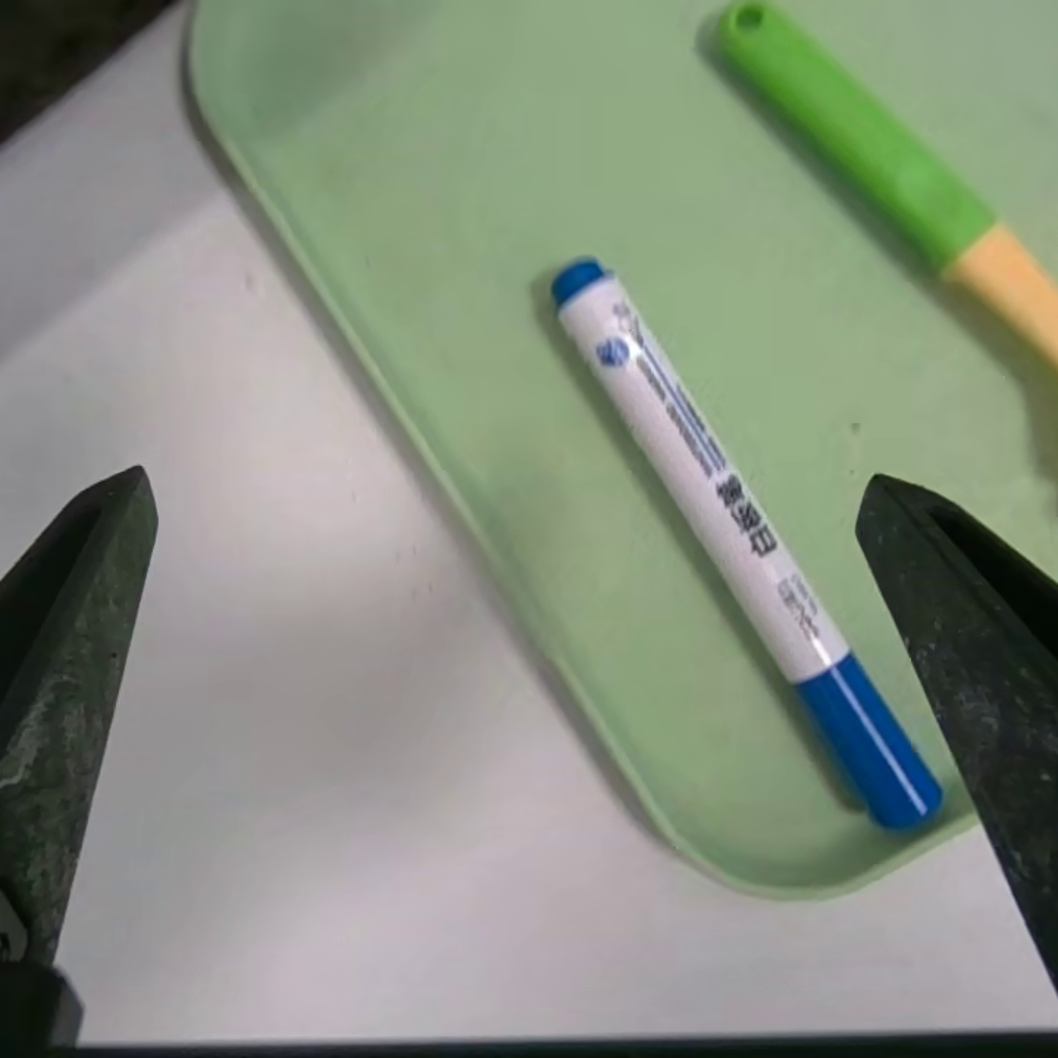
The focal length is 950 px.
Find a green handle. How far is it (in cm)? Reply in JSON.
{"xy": [885, 156], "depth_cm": 20.7}
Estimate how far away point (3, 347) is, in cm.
25.4
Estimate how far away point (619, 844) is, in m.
0.228
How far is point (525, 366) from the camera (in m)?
0.230
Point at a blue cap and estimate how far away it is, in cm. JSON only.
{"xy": [870, 744], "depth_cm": 20.5}
